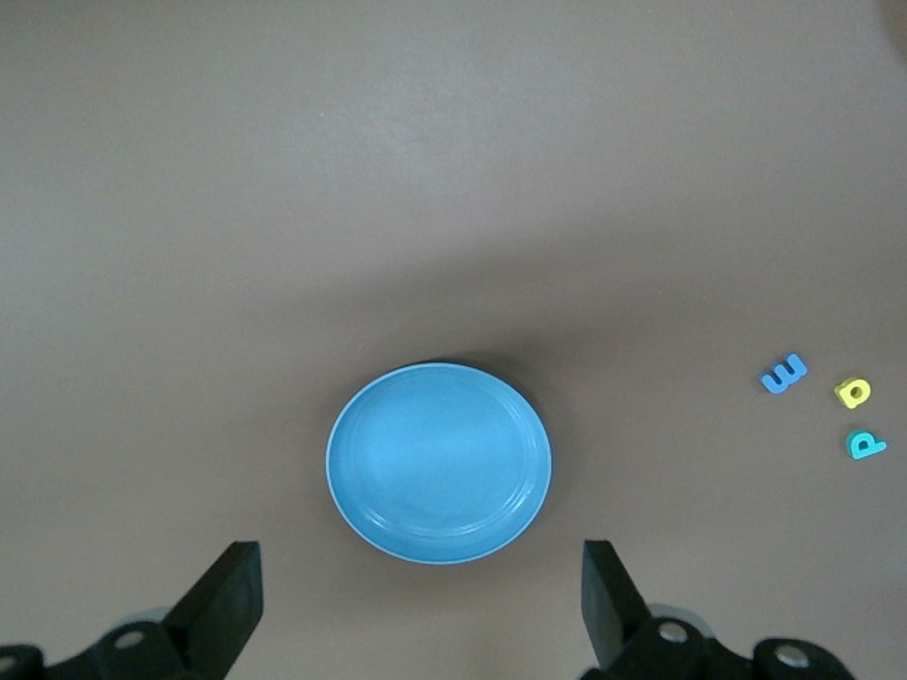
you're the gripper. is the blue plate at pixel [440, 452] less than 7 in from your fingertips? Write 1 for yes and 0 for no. 0
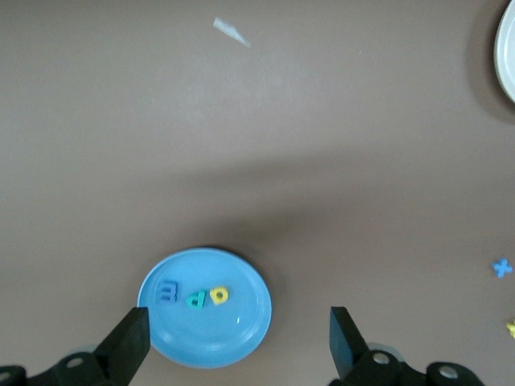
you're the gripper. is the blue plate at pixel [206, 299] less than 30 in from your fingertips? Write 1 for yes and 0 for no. 1
